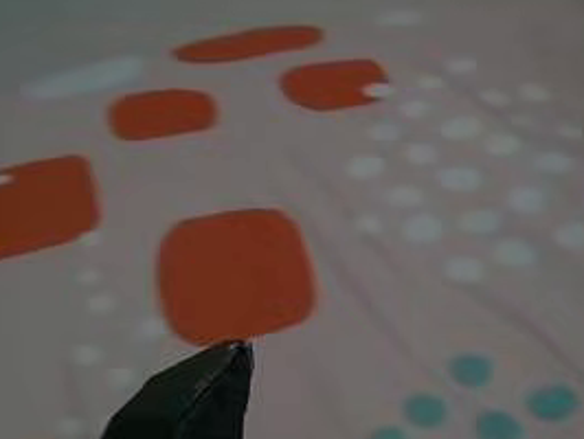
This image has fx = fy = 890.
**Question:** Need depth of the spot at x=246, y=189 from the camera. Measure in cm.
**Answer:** 37.6 centimeters.

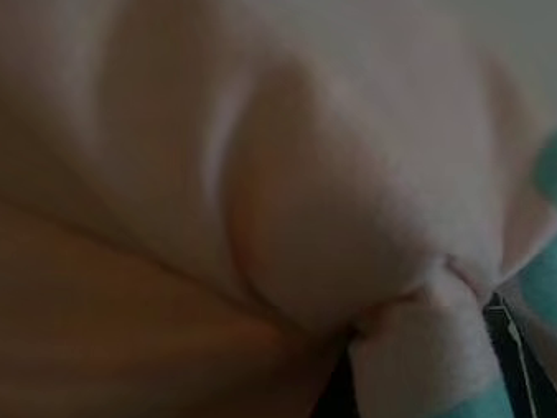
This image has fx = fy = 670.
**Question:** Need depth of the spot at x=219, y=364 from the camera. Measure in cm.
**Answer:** 9.1 centimeters.

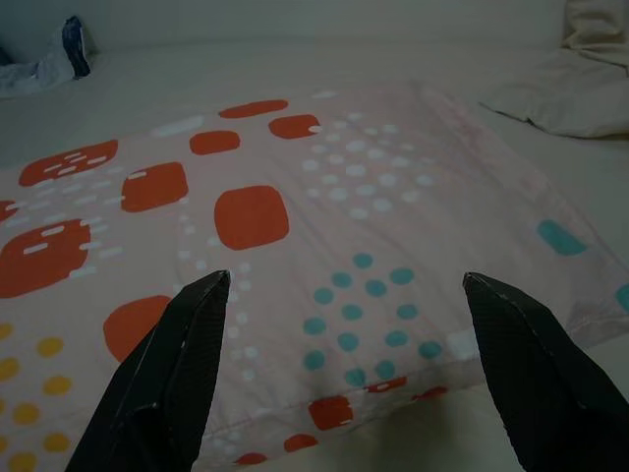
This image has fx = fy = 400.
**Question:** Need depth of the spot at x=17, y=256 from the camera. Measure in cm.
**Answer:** 31.0 centimeters.

